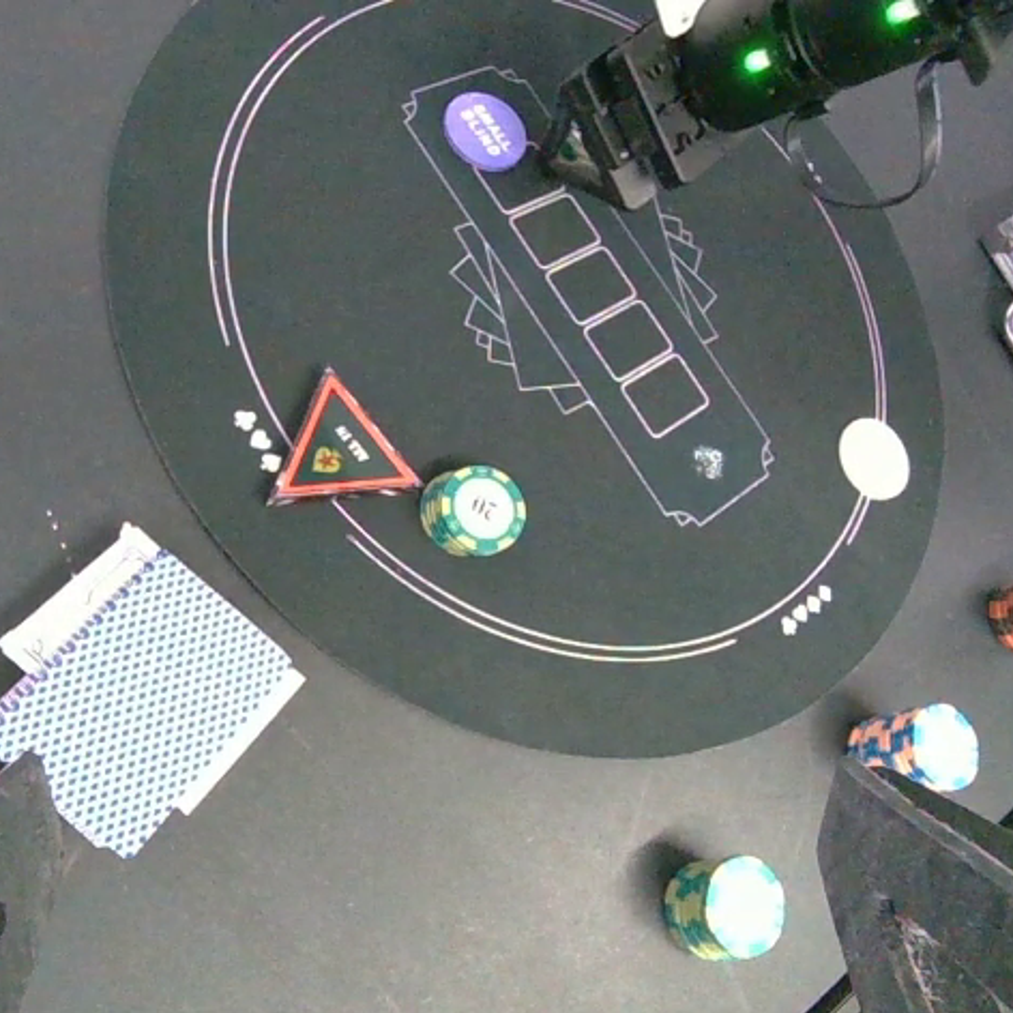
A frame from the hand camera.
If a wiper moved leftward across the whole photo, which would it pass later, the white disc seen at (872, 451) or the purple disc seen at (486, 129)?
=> the purple disc
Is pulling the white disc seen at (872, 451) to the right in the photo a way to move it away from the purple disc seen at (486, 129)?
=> yes
